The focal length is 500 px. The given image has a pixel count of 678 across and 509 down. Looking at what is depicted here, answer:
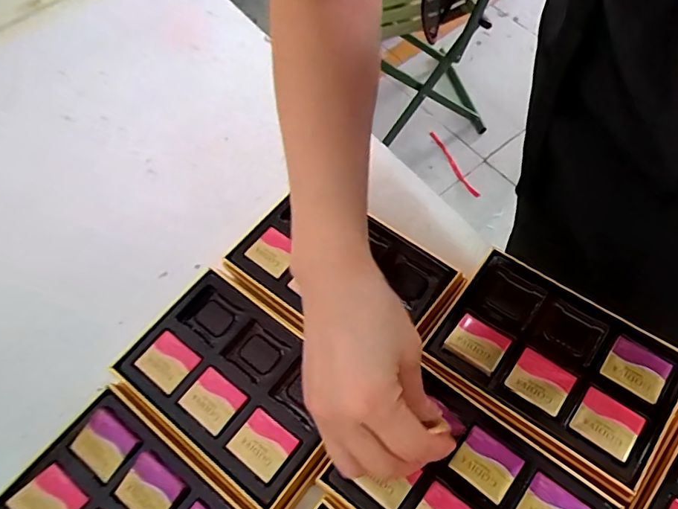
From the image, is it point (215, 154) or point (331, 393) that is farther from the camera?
point (215, 154)

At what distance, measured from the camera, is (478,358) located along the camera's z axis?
327mm

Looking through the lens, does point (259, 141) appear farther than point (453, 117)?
No

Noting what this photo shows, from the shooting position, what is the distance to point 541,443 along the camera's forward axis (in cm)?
29.8

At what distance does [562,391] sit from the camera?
12.06 inches

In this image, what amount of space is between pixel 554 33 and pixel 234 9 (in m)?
0.36

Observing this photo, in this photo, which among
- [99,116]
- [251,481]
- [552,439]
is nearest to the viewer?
[552,439]

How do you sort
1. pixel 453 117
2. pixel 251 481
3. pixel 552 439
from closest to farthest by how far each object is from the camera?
pixel 552 439 → pixel 251 481 → pixel 453 117

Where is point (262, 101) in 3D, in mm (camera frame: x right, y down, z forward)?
(-71, -153, 529)

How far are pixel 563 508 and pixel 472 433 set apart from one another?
69 millimetres

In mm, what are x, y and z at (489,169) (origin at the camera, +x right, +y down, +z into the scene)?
(423, -237, 1334)

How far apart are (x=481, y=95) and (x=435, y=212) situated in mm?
1179

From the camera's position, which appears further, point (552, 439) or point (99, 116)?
point (99, 116)

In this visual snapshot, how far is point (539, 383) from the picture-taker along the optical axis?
0.31m

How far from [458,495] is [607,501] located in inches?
3.56

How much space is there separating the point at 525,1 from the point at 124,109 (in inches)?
58.67

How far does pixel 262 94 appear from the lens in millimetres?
529

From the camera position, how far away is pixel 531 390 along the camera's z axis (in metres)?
0.31

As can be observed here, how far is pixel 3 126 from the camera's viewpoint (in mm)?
605

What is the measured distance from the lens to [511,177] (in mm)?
1299

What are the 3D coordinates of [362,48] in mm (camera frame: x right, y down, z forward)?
(17, -129, 318)

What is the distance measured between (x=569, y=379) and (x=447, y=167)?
1.13 meters

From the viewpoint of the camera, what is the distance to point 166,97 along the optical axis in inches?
22.32
